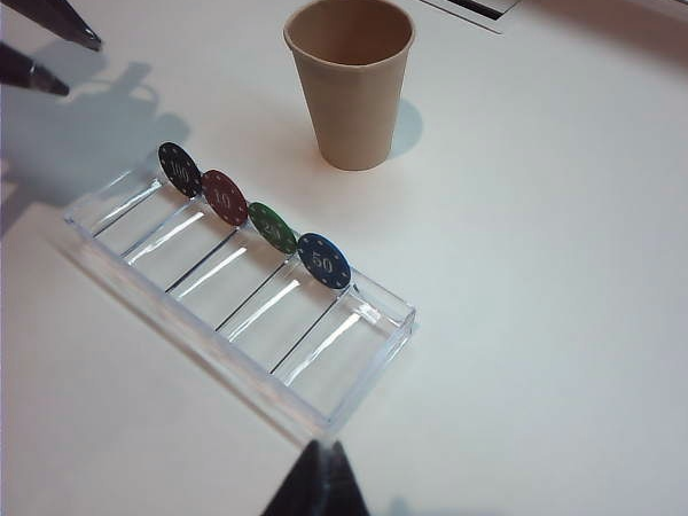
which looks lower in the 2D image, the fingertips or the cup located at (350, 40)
The fingertips
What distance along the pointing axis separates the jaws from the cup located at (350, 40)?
302 millimetres
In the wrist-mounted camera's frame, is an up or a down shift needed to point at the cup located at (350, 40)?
Up
